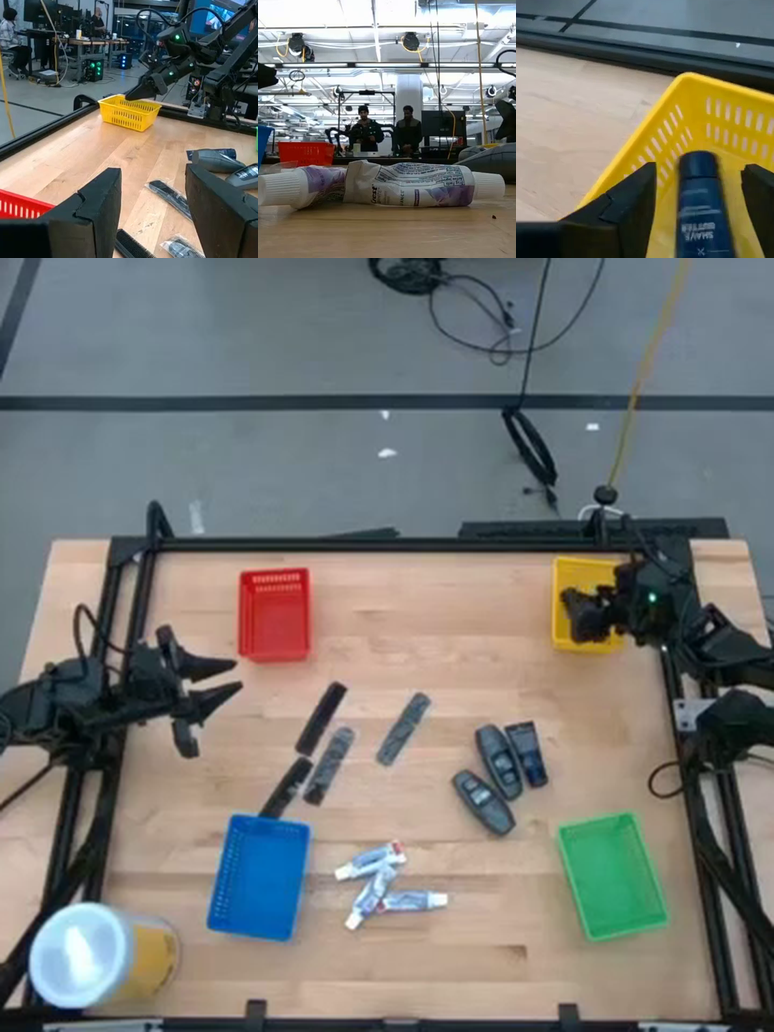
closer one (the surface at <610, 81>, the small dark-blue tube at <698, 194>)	small dark-blue tube at <698, 194>
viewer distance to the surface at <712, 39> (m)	1.61
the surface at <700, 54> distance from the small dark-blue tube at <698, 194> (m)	0.15
